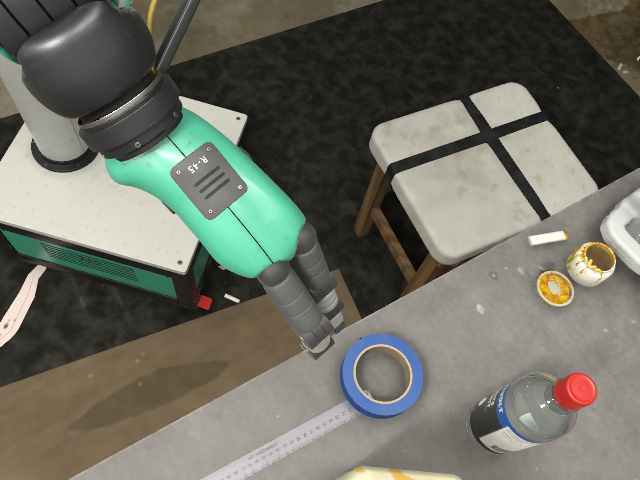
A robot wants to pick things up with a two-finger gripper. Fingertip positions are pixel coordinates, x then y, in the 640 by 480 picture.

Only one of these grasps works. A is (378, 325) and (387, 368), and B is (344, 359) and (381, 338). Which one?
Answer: A

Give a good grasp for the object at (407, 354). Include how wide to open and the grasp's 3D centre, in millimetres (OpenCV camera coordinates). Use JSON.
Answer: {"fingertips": [[344, 344], [366, 364]], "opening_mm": 42, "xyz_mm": [50, 162, 838]}

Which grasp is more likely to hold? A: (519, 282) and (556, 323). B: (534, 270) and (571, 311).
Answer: B

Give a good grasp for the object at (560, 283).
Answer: [[535, 269], [573, 311]]

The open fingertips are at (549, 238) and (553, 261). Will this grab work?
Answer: No

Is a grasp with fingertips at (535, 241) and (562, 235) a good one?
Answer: No

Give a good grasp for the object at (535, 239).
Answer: [[538, 224], [555, 253]]

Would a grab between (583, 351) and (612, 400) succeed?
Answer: No

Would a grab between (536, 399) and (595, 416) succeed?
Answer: Yes

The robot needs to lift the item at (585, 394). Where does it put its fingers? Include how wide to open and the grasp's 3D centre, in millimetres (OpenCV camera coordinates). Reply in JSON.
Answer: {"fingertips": [[552, 370], [580, 421]], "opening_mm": 56, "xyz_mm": [261, 164, 629]}

